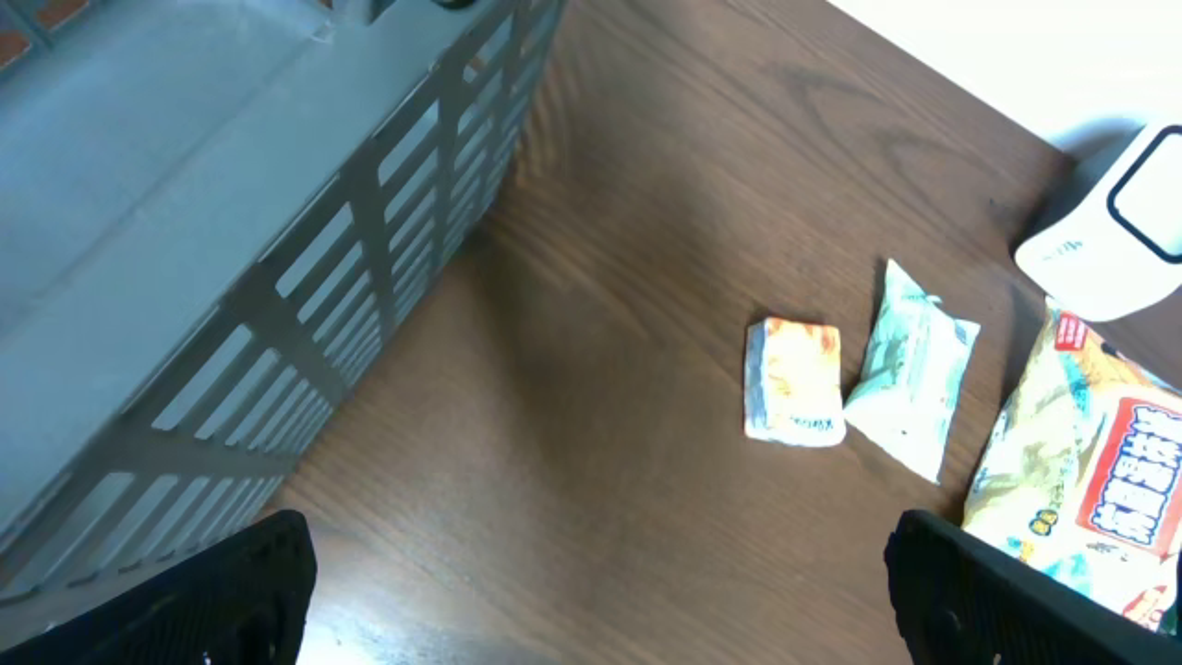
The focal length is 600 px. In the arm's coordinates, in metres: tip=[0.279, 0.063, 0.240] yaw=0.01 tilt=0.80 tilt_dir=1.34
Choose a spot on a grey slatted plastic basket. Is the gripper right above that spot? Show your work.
Grey slatted plastic basket: at (355, 154)
Going straight down, the gripper lands at: (483, 534)
Error right in the image ≈ -0.039 m
Error up in the image ≈ 0.054 m
Image right, in the arm's axes = (cos(yaw), sin(yaw)) = (cos(0.01), sin(0.01)) = (1.000, 0.010)
Image up, in the arm's axes = (-sin(yaw), cos(yaw)) = (-0.010, 1.000)
Move = error right · image right + error up · image up = -0.039 · (1.000, 0.010) + 0.054 · (-0.010, 1.000) = (-0.040, 0.054) m
Target = tip + move = (0.279, 0.063) + (-0.040, 0.054) = (0.239, 0.117) m
Distance to move = √((-0.040)² + 0.054²) = 0.067 m
Lined up (within 0.02 m)? 0.067 ≥ 0.02, so no
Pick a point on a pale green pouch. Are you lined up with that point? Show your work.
Pale green pouch: at (900, 405)
Going straight down, the gripper lands at: (483, 534)
Error right in the image ≈ 0.242 m
Error up in the image ≈ 0.076 m
Image right, in the arm's axes = (cos(yaw), sin(yaw)) = (cos(0.01), sin(0.01)) = (1.000, 0.010)
Image up, in the arm's axes = (-sin(yaw), cos(yaw)) = (-0.010, 1.000)
Move = error right · image right + error up · image up = 0.242 · (1.000, 0.010) + 0.076 · (-0.010, 1.000) = (0.241, 0.078) m
Target = tip + move = (0.279, 0.063) + (0.241, 0.078) = (0.520, 0.141) m
Distance to move = √(0.241² + 0.078²) = 0.253 m
Lined up (within 0.02 m)? 0.253 ≥ 0.02, so no
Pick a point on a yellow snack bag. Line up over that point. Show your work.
Yellow snack bag: at (1073, 505)
Going straight down, the gripper lands at: (483, 534)
Error right in the image ≈ 0.335 m
Error up in the image ≈ 0.018 m
Image right, in the arm's axes = (cos(yaw), sin(yaw)) = (cos(0.01), sin(0.01)) = (1.000, 0.010)
Image up, in the arm's axes = (-sin(yaw), cos(yaw)) = (-0.010, 1.000)
Move = error right · image right + error up · image up = 0.335 · (1.000, 0.010) + 0.018 · (-0.010, 1.000) = (0.335, 0.021) m
Target = tip + move = (0.279, 0.063) + (0.335, 0.021) = (0.614, 0.084) m
Distance to move = √(0.335² + 0.021²) = 0.336 m
Lined up before the move (within 0.02 m)? 0.336 ≥ 0.02, so no
